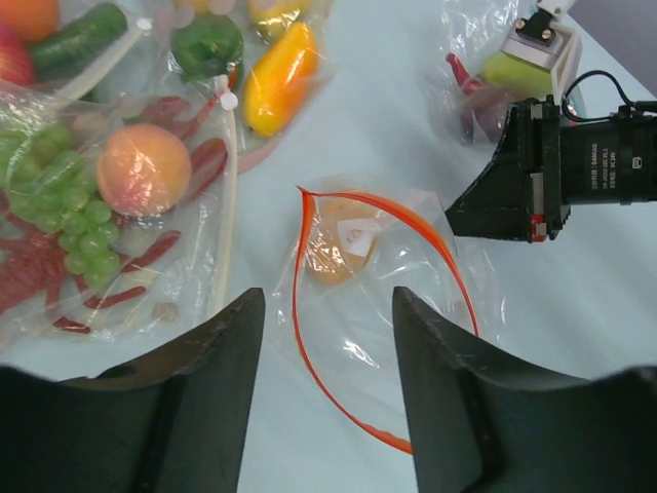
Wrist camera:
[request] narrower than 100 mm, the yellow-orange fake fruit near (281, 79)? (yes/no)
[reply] Yes
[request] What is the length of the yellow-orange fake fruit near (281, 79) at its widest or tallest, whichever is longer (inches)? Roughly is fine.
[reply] 4 in
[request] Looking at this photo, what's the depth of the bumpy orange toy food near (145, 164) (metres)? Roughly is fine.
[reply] 0.32 m
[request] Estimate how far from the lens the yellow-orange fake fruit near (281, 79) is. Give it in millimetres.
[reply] 393 mm
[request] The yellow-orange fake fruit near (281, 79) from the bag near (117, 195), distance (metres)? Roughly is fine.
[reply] 0.19 m
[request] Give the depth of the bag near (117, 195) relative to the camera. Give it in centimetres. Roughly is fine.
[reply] 32 cm
